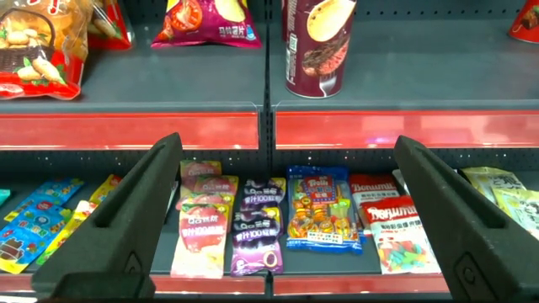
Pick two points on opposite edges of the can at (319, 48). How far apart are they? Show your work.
Actual size ≈ 6.1 cm
Endpoints: (287, 47), (347, 49)
Size in pixels = √((347 - 287)² + (49 - 47)²) = 60 px
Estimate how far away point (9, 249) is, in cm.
64.1
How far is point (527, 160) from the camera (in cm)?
75.4
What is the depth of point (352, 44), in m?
0.42
